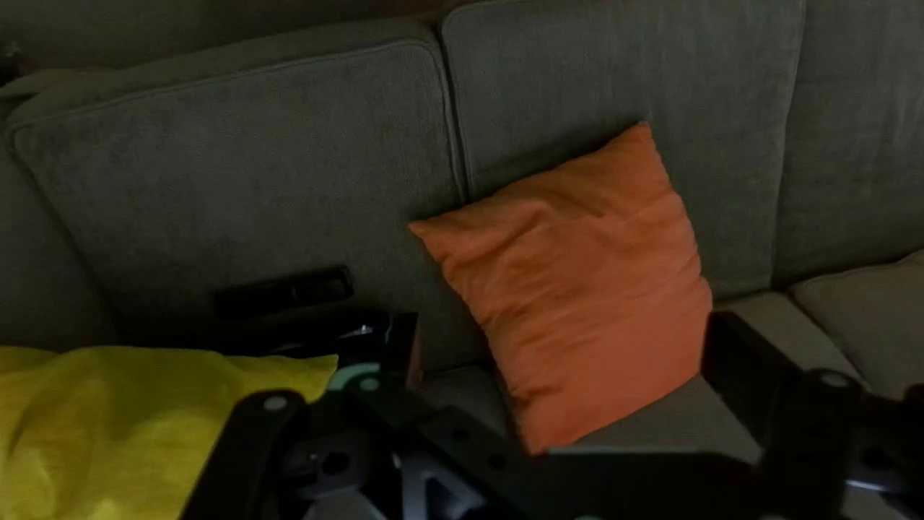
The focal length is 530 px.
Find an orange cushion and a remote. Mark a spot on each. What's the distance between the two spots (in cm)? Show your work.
Orange cushion: at (585, 289), depth: about 78.5 cm
Remote: at (318, 287), depth: about 80.6 cm
Gap in the image plane: about 40.0 cm
Depth gap = 80.6 - 78.5 = 2.1 cm
Total distance = sqrt(gap in the image plane^2 + depth gap^2) = sqrt(40.0^2 + 2.1^2) = 40.1 cm
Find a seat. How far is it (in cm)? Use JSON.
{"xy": [252, 159], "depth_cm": 71.2}
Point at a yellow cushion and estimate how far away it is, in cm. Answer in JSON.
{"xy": [130, 433], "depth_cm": 55.3}
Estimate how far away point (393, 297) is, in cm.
85.0
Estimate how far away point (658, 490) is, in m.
0.087
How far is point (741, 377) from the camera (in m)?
0.139
